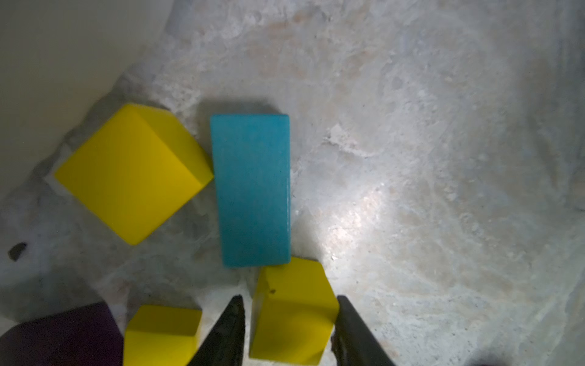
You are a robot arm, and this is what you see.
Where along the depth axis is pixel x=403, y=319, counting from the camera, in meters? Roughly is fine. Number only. 0.13
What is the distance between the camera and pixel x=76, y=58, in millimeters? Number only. 73
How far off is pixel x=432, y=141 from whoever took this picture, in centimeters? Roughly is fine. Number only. 10
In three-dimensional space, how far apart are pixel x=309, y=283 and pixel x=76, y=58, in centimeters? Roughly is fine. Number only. 12
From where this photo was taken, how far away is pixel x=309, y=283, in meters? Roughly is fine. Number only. 0.09
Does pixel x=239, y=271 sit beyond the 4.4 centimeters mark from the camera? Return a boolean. true
